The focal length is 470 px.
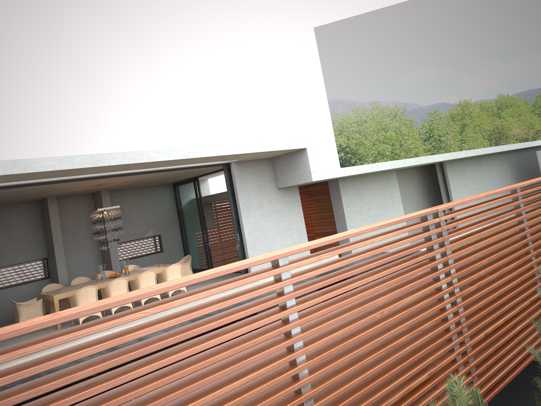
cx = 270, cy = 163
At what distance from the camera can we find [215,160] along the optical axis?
11.8 m

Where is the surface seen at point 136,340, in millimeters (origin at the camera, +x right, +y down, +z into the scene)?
(-2447, 3208, 8497)

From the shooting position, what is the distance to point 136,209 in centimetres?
1588

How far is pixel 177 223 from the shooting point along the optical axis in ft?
55.1

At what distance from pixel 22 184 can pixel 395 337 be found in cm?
855

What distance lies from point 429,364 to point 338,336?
3.95 feet

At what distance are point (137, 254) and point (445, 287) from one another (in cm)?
1336

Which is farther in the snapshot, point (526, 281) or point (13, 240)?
point (13, 240)

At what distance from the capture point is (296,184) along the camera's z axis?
13115 mm

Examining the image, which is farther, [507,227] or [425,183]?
[425,183]

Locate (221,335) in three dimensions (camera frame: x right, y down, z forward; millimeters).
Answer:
(-265, 932, 2530)

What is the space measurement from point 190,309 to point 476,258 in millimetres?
3266

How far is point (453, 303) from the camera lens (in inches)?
163

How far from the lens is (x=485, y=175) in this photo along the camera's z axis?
2230 cm

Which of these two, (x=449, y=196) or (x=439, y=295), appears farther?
(x=449, y=196)

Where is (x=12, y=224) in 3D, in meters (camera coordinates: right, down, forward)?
(-7.41, 1.74, 13.43)

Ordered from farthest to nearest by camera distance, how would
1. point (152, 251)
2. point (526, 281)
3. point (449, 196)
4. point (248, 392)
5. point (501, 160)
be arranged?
point (501, 160) → point (449, 196) → point (152, 251) → point (526, 281) → point (248, 392)

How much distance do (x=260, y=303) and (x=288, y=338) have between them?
308 mm

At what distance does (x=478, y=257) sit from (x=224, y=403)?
3.19 m

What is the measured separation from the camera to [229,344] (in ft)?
8.68

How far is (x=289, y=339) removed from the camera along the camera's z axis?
9.27 ft

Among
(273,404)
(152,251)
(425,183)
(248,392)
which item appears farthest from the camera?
(425,183)

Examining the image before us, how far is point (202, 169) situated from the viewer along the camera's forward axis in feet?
44.2
